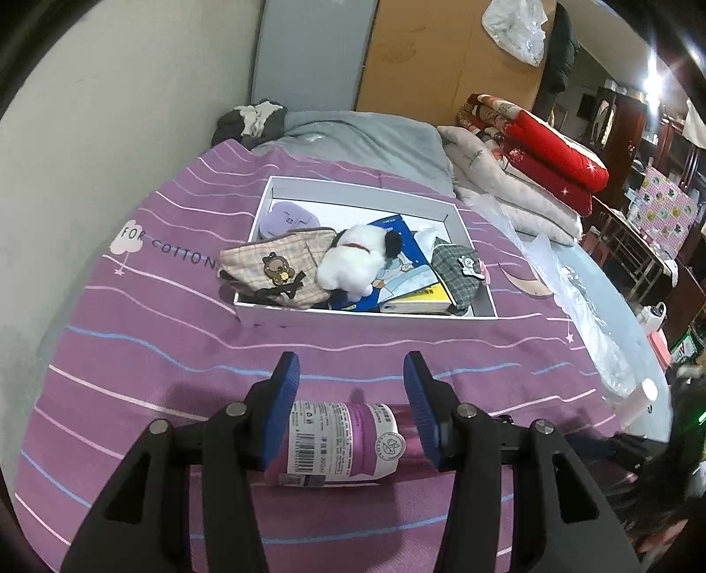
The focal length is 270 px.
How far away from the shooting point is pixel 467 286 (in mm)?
258

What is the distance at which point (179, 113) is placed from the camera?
43.3cm

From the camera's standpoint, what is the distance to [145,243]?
22.4cm

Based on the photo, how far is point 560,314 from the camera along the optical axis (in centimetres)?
30.3

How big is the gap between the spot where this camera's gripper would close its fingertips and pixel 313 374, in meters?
0.078

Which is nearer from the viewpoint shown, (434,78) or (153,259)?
(153,259)

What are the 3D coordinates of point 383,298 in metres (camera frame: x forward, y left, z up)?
(0.231, -0.029, -0.007)

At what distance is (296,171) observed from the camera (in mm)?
427

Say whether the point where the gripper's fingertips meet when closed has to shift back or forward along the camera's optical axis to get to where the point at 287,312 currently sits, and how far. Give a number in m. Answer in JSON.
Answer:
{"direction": "forward", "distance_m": 0.091}

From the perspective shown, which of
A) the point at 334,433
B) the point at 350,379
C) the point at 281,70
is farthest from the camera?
the point at 281,70

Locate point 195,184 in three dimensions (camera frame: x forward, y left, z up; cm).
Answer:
(33.0, 22.7, 15.6)

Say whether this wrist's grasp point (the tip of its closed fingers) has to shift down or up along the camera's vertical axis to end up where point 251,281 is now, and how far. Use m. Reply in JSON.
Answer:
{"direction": "up", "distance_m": 0.042}

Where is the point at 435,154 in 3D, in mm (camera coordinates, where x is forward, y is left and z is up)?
(748, -269, 431)

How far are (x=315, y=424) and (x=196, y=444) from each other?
0.242ft

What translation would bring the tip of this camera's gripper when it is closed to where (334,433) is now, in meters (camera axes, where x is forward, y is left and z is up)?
(-0.006, 0.008, -0.038)

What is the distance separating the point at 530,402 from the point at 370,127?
0.800m

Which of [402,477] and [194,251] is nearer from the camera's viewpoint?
[402,477]

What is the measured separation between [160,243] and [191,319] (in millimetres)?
108

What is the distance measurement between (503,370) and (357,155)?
0.581m

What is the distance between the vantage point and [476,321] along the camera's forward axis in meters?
0.259

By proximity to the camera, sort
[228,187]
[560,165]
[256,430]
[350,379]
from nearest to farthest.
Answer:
1. [256,430]
2. [350,379]
3. [228,187]
4. [560,165]

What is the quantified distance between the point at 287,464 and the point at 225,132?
2.824 ft

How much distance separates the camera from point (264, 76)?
77.6 cm

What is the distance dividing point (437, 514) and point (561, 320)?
31.8 cm

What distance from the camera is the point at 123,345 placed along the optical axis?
0.487ft

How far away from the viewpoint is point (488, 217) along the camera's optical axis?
1.659 ft

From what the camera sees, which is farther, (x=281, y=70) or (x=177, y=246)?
(x=281, y=70)
